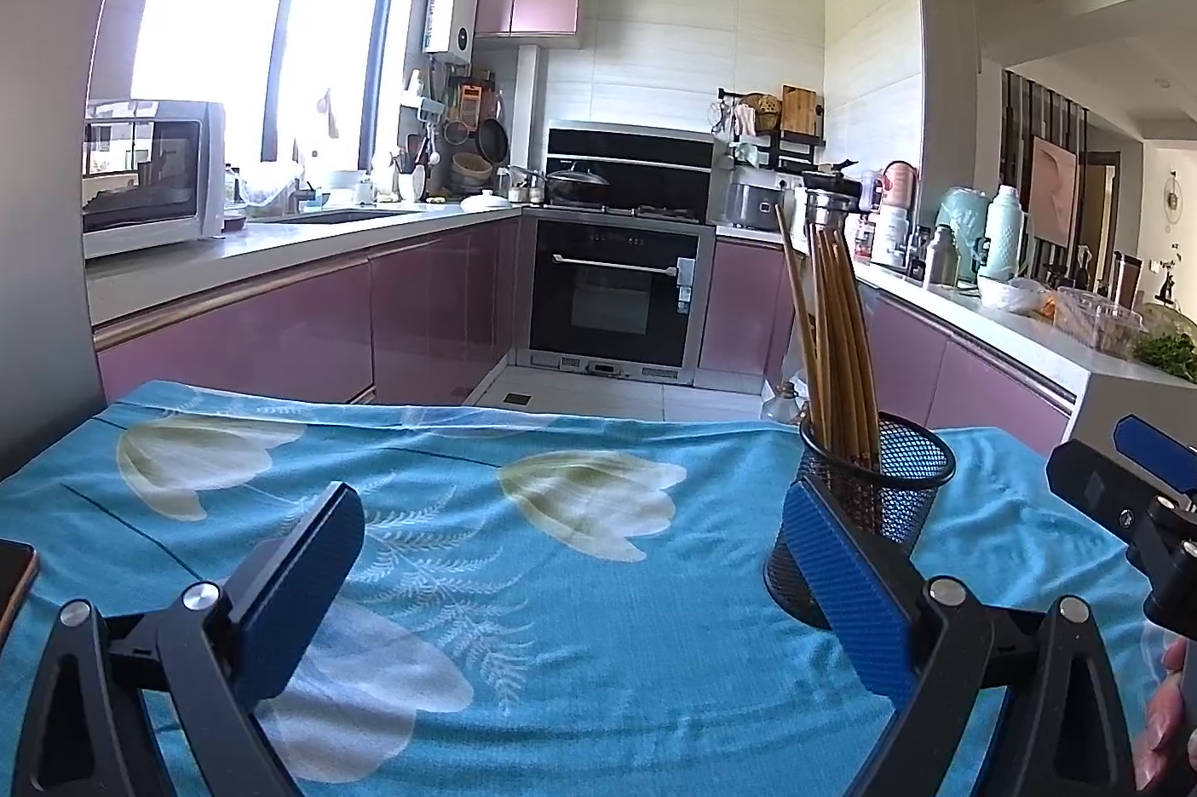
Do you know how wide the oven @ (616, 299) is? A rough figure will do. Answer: 0.9 metres.
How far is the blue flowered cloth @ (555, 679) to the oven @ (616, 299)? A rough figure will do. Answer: 2.3 metres.
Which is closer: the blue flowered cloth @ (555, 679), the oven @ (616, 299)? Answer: The blue flowered cloth.
